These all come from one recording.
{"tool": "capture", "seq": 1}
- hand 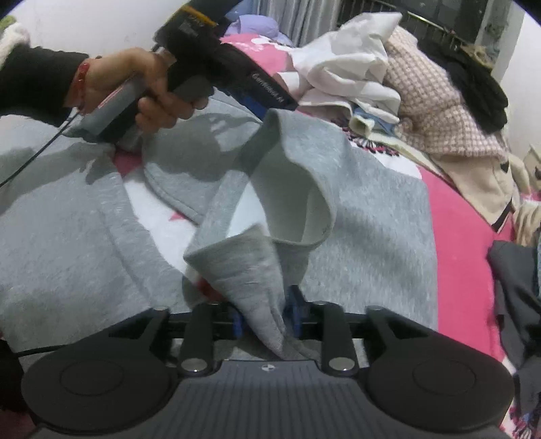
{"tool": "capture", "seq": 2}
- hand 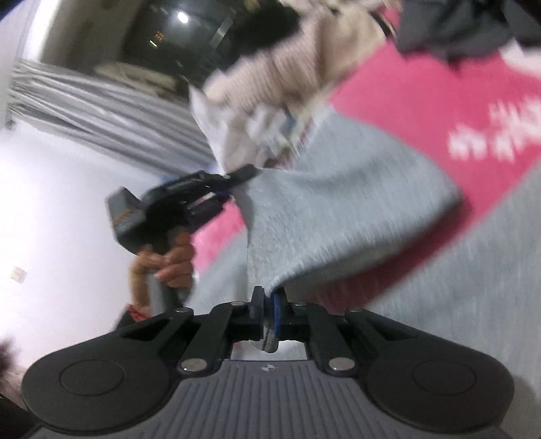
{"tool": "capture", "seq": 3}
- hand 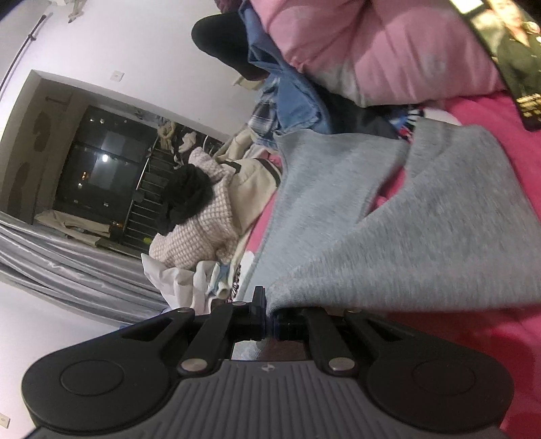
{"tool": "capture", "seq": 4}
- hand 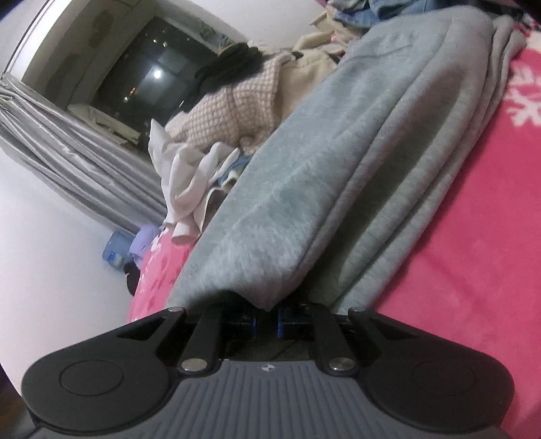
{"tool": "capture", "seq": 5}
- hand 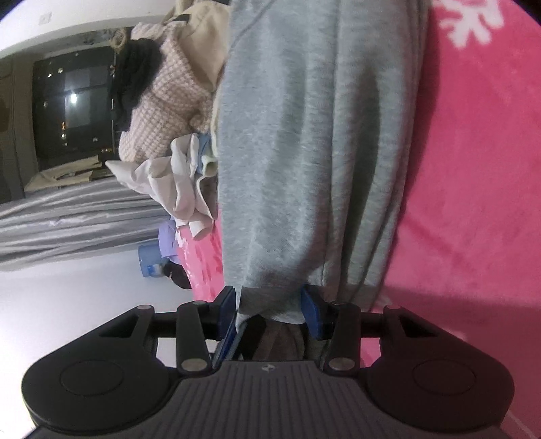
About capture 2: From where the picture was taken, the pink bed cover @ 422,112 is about 0.184m away.
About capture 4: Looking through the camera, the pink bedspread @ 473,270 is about 0.080m away.
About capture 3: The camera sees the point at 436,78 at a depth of 0.177m.
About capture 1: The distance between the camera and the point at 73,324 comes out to 0.133m.
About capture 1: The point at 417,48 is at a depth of 0.323m.
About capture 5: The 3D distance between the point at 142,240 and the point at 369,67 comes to 1.956m.
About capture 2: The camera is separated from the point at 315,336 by 0.071m.
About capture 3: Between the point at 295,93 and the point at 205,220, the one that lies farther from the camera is the point at 205,220.
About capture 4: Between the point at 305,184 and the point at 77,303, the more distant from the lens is the point at 77,303.
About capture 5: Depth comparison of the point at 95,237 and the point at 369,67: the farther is the point at 95,237.
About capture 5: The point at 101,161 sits 2.386m from the camera.
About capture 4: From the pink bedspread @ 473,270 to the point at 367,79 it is 0.190m.
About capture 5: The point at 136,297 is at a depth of 1.586m.
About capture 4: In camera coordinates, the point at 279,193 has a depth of 0.107m.
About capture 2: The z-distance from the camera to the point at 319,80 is 0.372m.
